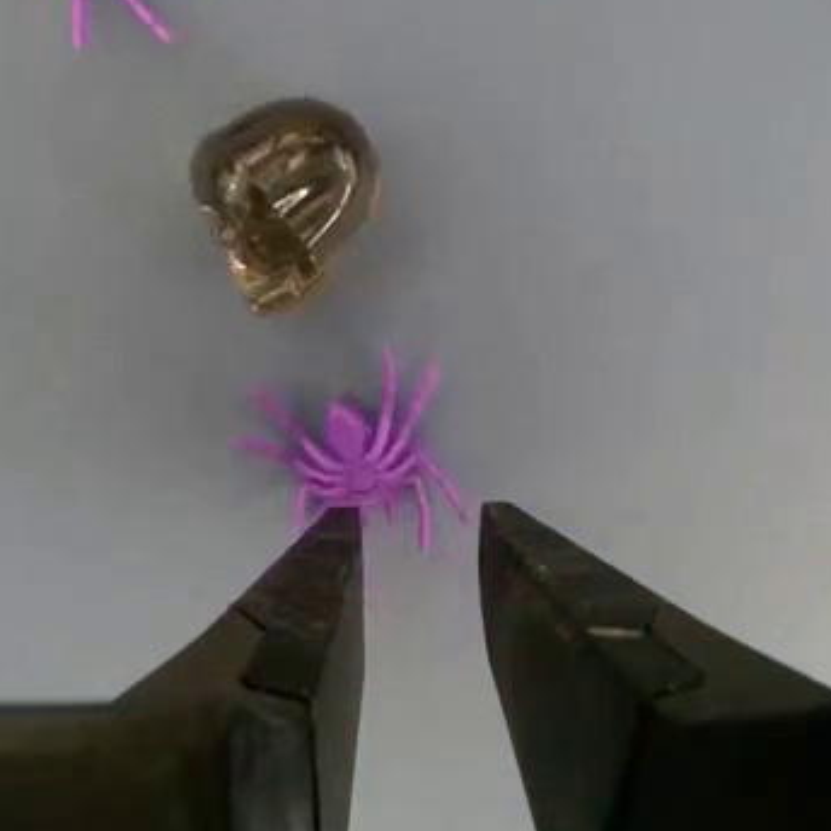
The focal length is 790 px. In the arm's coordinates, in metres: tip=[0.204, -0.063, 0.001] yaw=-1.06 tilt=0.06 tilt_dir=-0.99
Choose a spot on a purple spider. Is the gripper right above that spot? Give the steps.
Purple spider: at (356, 457)
Going straight down, the gripper lands at: (407, 534)
Gap right in the picture ≈ -0.008 m
Gap up in the picture ≈ 0.012 m
Picture right, in the arm's axes = (cos(yaw), sin(yaw)) = (cos(-1.06), sin(-1.06)) = (0.489, -0.872)
Picture up, in the arm's axes = (-sin(yaw), cos(yaw)) = (0.872, 0.489)
Move = gap right × picture right + gap up × picture up = -0.008 × (0.489, -0.872) + 0.012 × (0.872, 0.489) = (0.007, 0.013) m
Goal = tip + move = (0.204, -0.063) + (0.007, 0.013) = (0.211, -0.050) m
Distance to move = √(0.007² + 0.013²) = 0.015 m
Lined up (within 0.02 m)? 0.015 < 0.02, so yes
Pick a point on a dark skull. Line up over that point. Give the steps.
Dark skull: at (279, 204)
Going straight down, the gripper lands at: (407, 534)
Gap right in the picture ≈ -0.017 m
Gap up in the picture ≈ 0.047 m
Picture right, in the arm's axes = (cos(yaw), sin(yaw)) = (cos(-1.06), sin(-1.06)) = (0.489, -0.872)
Picture up, in the arm's axes = (-sin(yaw), cos(yaw)) = (0.872, 0.489)
Move = gap right × picture right + gap up × picture up = -0.017 × (0.489, -0.872) + 0.047 × (0.872, 0.489) = (0.033, 0.038) m
Goal = tip + move = (0.204, -0.063) + (0.033, 0.038) = (0.237, -0.025) m
Distance to move = √(0.033² + 0.038²) = 0.050 m
Lined up already (within 0.02 m)? 0.050 ≥ 0.02, so no
